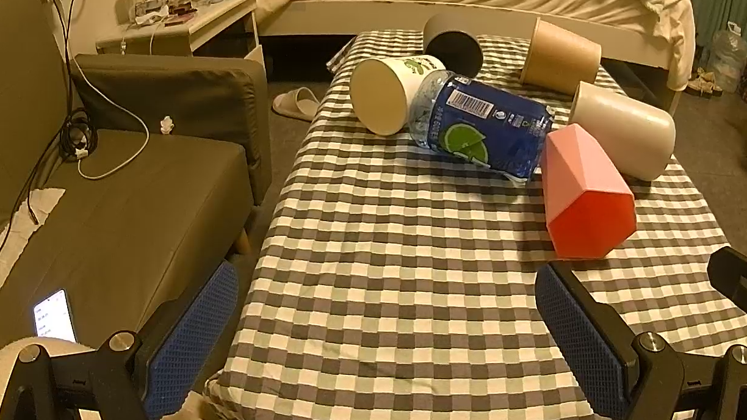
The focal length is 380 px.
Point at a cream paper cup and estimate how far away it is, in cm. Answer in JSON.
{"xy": [387, 100], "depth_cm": 32.8}
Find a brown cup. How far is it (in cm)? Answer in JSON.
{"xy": [561, 57], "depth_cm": 38.9}
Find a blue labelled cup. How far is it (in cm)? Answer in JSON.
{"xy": [479, 130], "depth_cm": 27.9}
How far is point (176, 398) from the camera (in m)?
0.063
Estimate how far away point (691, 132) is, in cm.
132.5
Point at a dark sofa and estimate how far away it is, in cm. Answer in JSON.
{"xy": [94, 179], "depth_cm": 59.3}
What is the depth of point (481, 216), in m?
0.273
